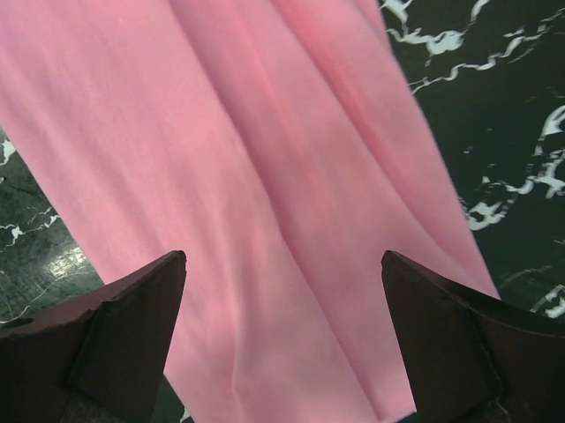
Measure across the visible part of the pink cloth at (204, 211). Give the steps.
Actual size ≈ 22.8 cm
Opposite edges: (58, 211), (461, 211)
Size in the image = 461 - 58 = 403 px
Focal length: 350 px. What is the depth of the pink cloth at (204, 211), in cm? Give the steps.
Depth = focal length · actual size / size in the image = 350 · 22.8 / 403 = 19.8 cm
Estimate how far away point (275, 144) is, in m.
0.192
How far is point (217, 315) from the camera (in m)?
0.204
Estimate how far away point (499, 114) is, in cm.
20.5
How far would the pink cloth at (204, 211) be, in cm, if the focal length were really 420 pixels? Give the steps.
Depth = focal length · actual size / size in the image = 420 · 22.8 / 403 = 23.8 cm
